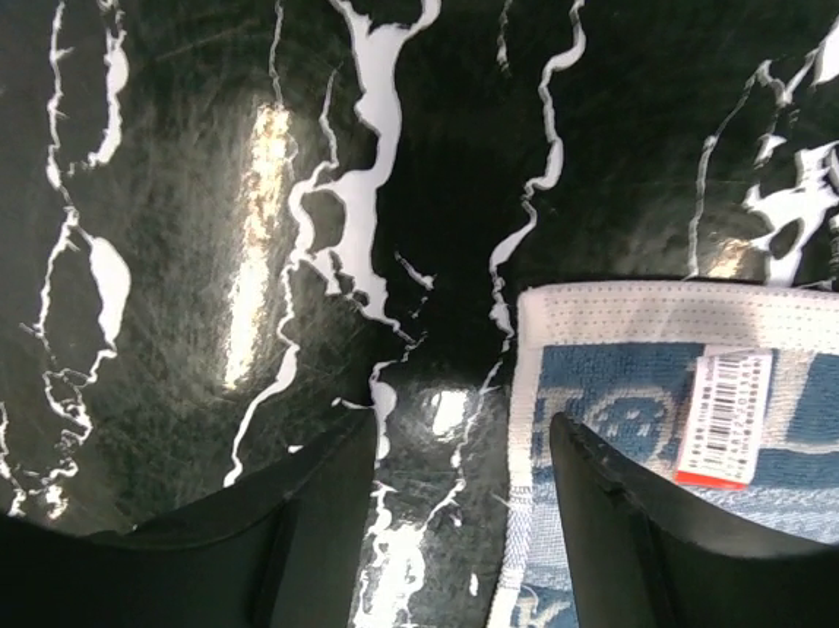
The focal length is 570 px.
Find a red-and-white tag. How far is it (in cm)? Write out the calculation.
Pixel: (724, 416)
Edges: (711, 486), (739, 349)
Span in the image = √((739 - 711)² + (486 - 349)²) = 140 px
Actual span ≈ 3.6 cm
Depth = focal length · actual span / span in the image = 570 · 3.6 / 140 = 14.7 cm
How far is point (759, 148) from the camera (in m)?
0.123
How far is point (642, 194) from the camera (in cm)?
12.7
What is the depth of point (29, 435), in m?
0.151
